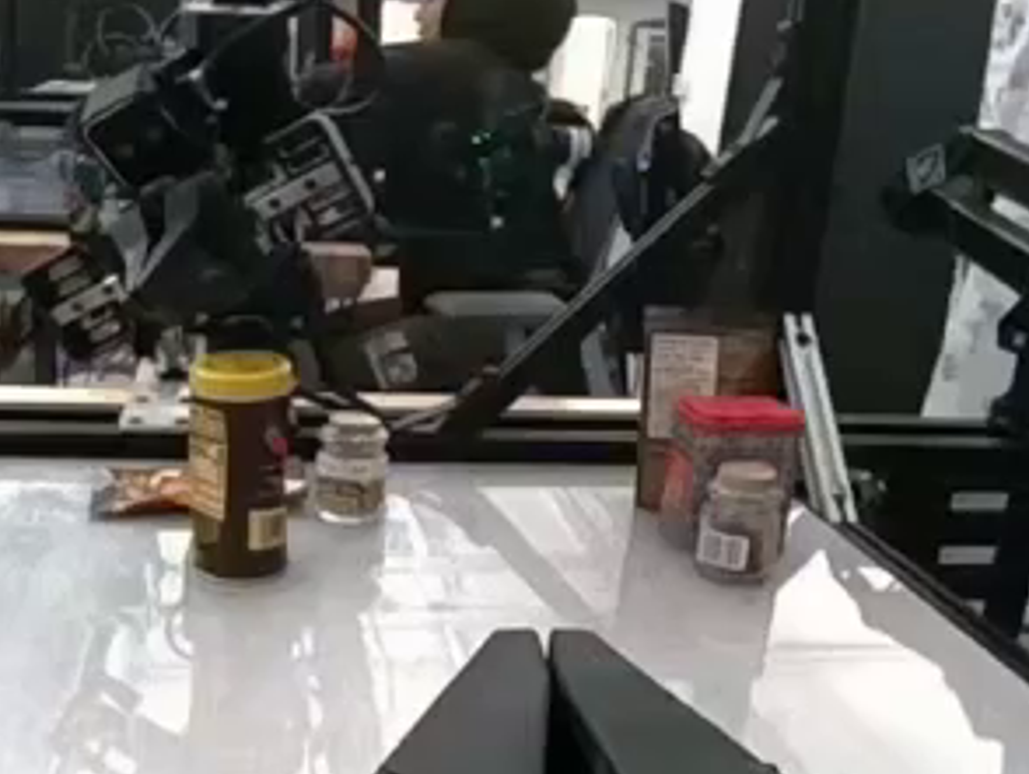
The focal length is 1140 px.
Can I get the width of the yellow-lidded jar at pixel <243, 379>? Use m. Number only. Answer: 0.046
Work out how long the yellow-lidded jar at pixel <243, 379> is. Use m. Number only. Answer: 0.111
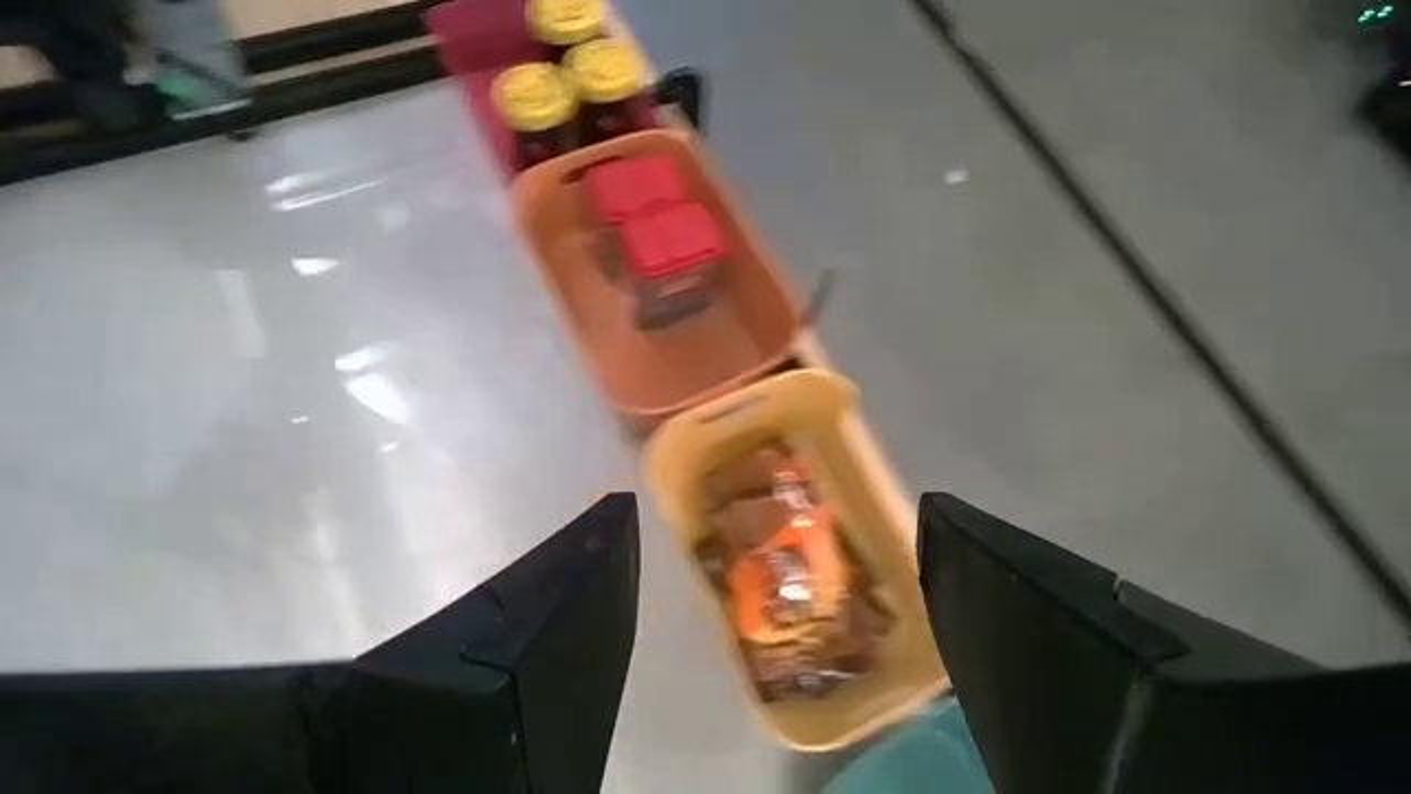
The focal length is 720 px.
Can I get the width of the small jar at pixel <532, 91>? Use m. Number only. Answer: 0.050
